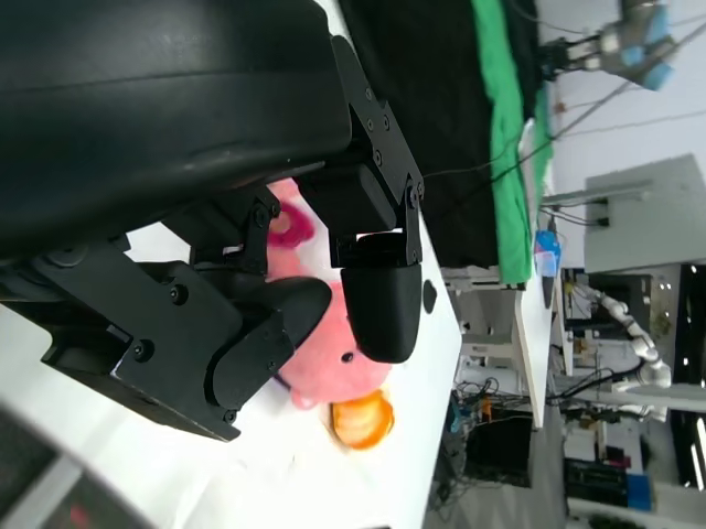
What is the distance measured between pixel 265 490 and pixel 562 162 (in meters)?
2.252

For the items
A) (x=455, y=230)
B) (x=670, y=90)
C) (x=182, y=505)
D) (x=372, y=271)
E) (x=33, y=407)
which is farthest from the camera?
(x=670, y=90)

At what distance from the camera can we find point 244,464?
363mm

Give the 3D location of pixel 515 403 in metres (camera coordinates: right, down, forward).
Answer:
(1.044, 0.932, 2.906)

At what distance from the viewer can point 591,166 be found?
2.177m

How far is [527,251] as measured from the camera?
1.096 meters

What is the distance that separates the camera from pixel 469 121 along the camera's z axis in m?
0.894

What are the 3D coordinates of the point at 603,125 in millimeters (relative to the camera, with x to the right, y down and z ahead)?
(1156, -660, 2048)

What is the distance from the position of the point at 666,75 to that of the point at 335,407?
52.65 inches

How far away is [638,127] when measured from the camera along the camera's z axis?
6.591ft

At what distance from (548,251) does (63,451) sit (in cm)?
145.8

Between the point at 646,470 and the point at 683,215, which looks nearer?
the point at 683,215

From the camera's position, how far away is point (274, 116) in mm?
73

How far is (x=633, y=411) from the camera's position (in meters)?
2.541

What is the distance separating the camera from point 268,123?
7.2 cm

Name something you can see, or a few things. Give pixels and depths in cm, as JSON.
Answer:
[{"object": "doll", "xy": [330, 353], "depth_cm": 33.0}]

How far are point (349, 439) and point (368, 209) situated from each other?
39.6 centimetres

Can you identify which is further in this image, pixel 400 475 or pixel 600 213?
pixel 600 213
